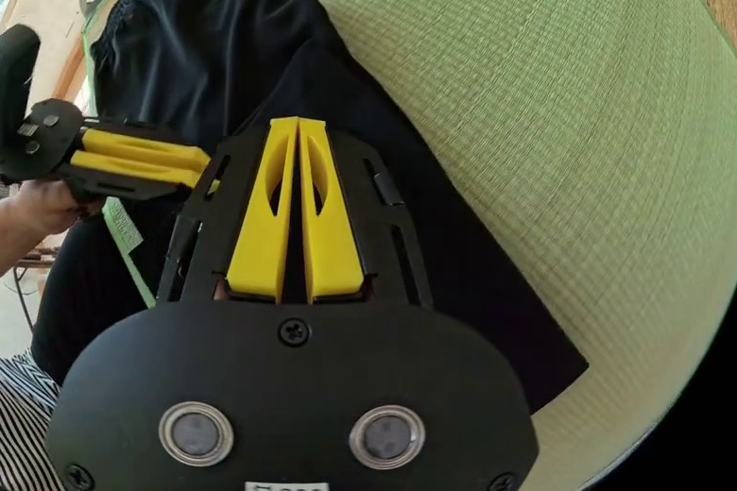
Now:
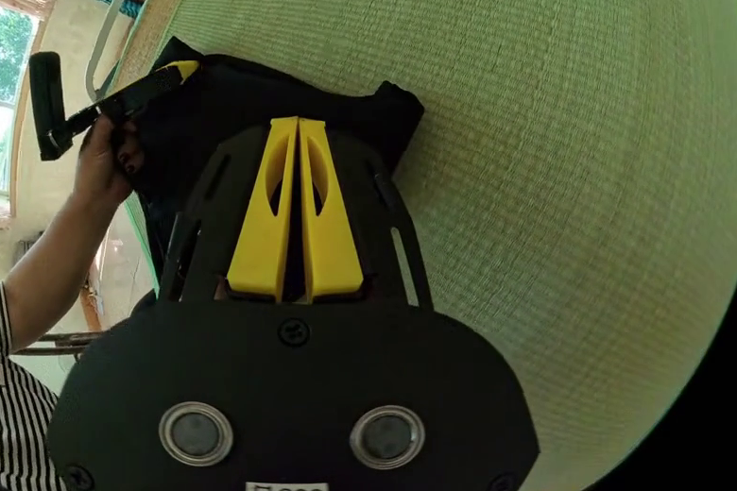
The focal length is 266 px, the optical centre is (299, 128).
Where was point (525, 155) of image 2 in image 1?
[475, 117]
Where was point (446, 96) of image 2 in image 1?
[414, 52]
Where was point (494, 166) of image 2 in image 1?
[444, 120]
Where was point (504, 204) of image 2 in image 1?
[447, 155]
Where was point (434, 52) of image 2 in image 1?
[413, 14]
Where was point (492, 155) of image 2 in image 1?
[444, 110]
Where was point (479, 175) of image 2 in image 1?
[428, 124]
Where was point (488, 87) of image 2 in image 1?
[453, 52]
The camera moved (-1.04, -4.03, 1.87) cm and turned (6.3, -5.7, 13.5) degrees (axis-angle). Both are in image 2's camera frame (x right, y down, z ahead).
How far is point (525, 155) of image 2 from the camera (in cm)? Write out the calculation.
In image 1: (475, 117)
Lens distortion: too large to triangulate
Estimated depth ~ 14.2 cm
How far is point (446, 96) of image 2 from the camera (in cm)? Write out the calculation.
In image 1: (414, 52)
Lens distortion: too large to triangulate
Estimated depth ~ 18.5 cm
